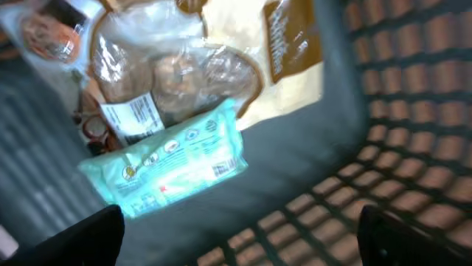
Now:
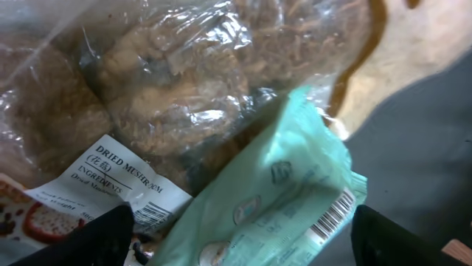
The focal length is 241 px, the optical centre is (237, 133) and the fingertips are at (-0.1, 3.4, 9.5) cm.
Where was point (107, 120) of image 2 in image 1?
[151, 87]
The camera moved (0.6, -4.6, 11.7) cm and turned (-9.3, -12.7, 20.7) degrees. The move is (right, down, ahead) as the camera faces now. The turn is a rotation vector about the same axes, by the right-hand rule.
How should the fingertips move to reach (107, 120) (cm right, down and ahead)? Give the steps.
Match in image 1: (151, 87)
Lens distortion: small
Without the rotation = (151, 87) rotated by (9.3, 12.7, -20.7) degrees = (188, 73)
Parallax in x = 188 - 107 = 81 px
Pixels from centre = 188 - 237 = -49 px
Depth = (focal length × move right - pixels from centre × move ahead) / parallax = (241 × 0.6 - (-49) × 11.7) / 81 = (144.6 - (-573.3)) / 81 = 717.9 / 81 = 8.9 cm
Right of the camera = (x - centre x) × depth / focal length = (107 - 237) × 8.9 / 241 = -4.8 cm
Down from the camera = (y - centre y) × depth / focal length = (120 - 133) × 8.9 / 241 = -0.5 cm
From the fingertips = (right, down, depth) - fingertips = (-4.8, -0.5, 8.9) - (-0.1, 3.4, 9.5) = (-4.7, -3.9, -0.6) cm
Is that point where the fingertips would close? no
